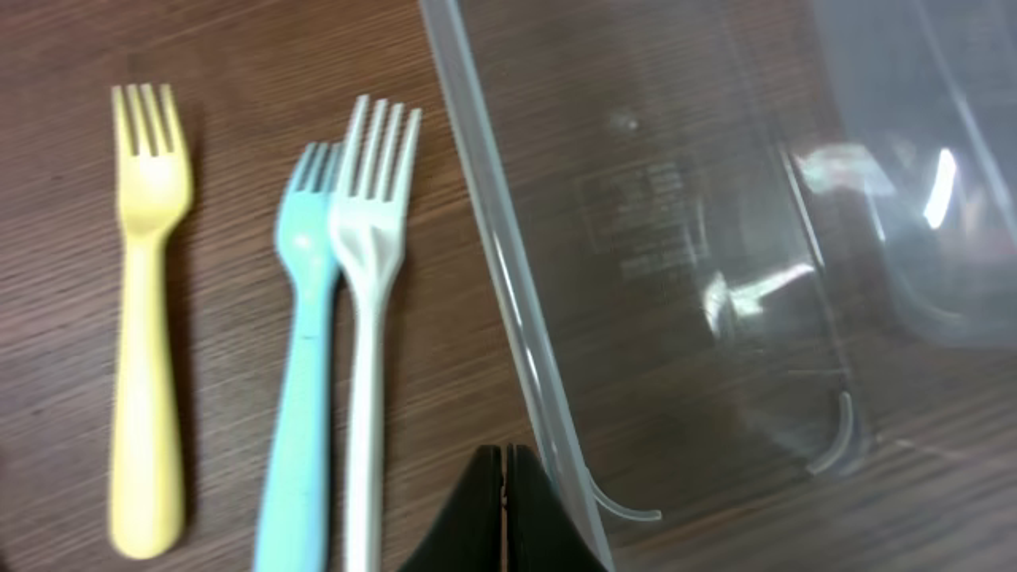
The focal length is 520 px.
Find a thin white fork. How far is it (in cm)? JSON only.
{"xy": [369, 205], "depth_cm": 17.9}
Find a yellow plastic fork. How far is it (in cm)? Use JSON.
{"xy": [153, 166], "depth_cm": 18.6}
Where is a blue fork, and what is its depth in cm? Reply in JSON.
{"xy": [291, 548], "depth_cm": 16.5}
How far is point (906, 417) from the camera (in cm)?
18.4
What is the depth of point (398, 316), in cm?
18.4
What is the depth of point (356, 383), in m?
0.170
